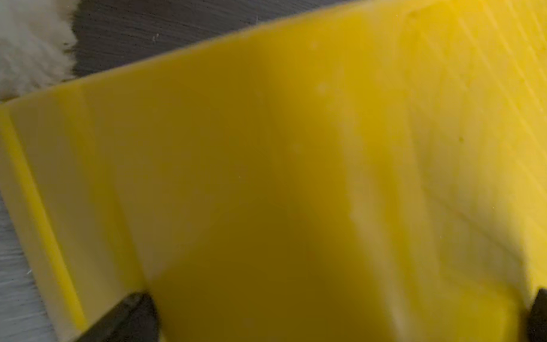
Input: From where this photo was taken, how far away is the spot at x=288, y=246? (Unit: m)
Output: Its depth is about 0.066m.
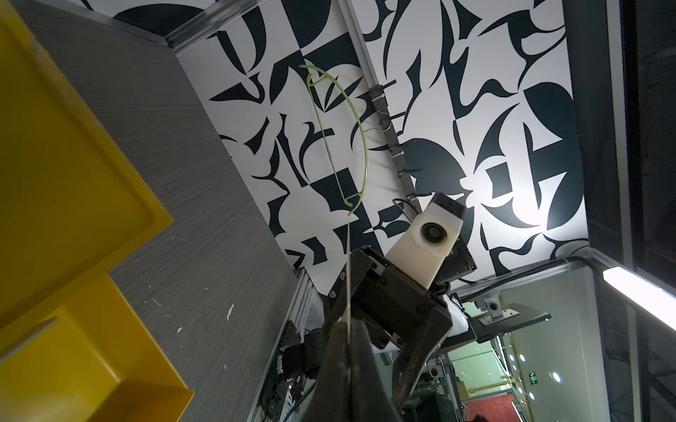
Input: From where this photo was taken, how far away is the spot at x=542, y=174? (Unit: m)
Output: Its depth is about 0.700m.
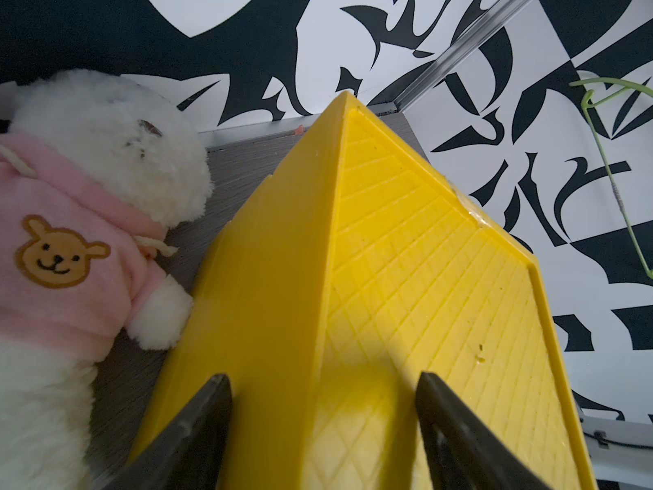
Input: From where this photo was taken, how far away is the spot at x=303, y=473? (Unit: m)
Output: Its depth is about 0.065m.
